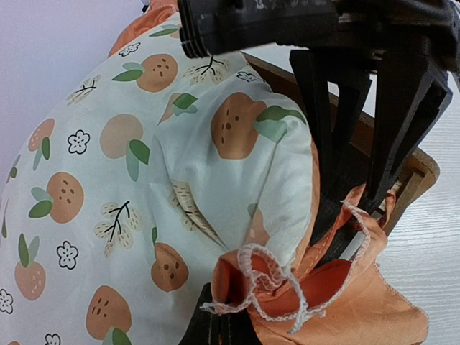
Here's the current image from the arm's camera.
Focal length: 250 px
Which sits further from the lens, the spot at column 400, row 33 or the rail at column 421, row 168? rail at column 421, row 168
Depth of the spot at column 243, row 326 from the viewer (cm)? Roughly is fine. 6
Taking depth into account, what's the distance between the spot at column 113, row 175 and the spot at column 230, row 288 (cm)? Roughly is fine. 13
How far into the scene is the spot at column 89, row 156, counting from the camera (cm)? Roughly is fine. 16
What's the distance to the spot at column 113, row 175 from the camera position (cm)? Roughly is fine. 16
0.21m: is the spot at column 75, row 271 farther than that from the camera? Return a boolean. false
